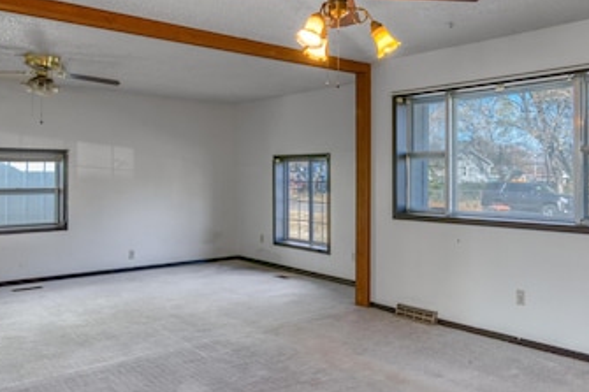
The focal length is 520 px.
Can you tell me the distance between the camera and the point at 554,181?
12.8 ft

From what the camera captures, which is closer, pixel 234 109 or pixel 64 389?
pixel 64 389

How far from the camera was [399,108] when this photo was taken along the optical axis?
521cm

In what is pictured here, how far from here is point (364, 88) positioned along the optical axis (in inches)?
216

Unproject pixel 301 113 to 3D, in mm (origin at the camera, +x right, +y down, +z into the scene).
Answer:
(142, -1190, 7556)

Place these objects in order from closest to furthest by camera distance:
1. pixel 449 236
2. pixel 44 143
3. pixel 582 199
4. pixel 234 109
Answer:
pixel 582 199 → pixel 449 236 → pixel 44 143 → pixel 234 109

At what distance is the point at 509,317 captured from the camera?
421 centimetres

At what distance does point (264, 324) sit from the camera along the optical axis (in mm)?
5112

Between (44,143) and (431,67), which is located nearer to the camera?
(431,67)

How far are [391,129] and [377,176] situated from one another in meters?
0.54

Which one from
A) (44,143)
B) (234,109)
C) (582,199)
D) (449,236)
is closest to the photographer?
(582,199)

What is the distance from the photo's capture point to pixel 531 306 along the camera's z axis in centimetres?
402

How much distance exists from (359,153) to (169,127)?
155 inches

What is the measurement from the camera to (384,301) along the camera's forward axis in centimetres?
545

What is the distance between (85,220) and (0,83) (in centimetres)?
201

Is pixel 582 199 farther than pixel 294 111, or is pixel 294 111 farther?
pixel 294 111

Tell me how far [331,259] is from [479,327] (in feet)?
9.41

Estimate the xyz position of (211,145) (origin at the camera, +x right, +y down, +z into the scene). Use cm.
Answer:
(-126, -84, 886)

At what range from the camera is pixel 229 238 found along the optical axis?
9.07m

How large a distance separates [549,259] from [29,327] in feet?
15.3

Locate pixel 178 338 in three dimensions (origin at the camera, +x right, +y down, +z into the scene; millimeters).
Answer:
(-932, 1199, 4826)

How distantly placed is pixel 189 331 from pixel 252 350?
2.89 ft

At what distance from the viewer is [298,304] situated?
5.81 meters
